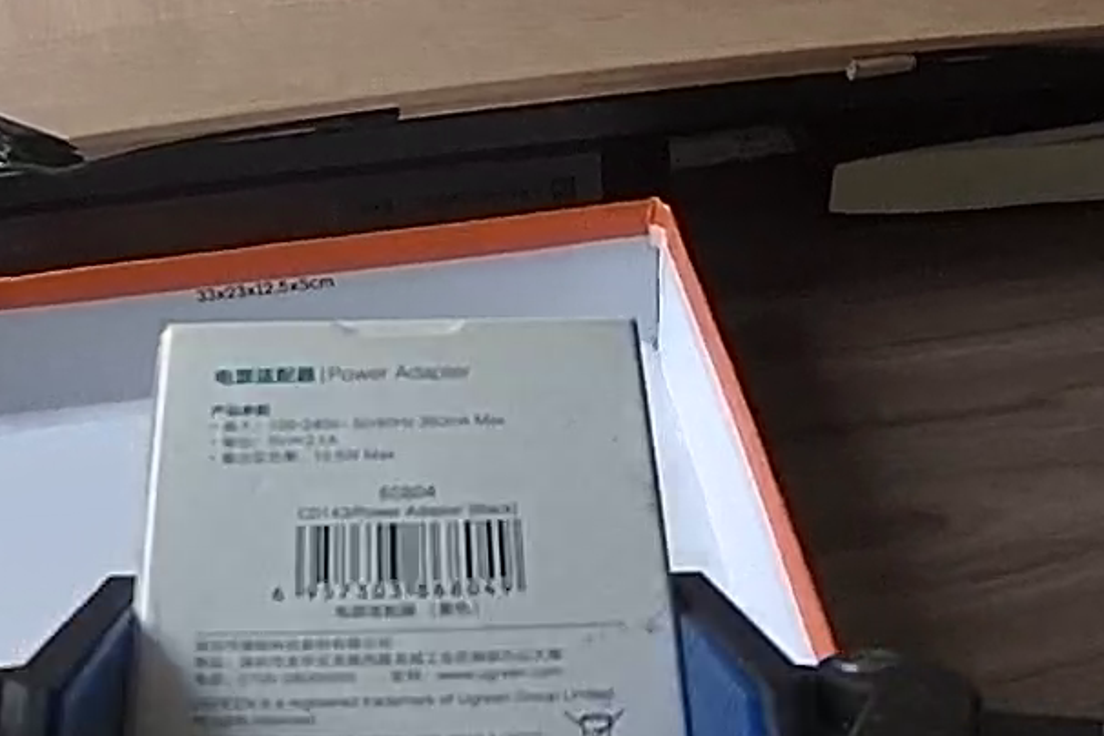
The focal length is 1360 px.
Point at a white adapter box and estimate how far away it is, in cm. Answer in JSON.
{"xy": [405, 709], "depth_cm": 12.0}
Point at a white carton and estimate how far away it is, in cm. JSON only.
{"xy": [40, 372], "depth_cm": 39.9}
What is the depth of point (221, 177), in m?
0.381
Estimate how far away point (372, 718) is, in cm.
12.0
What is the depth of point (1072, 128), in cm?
41.2
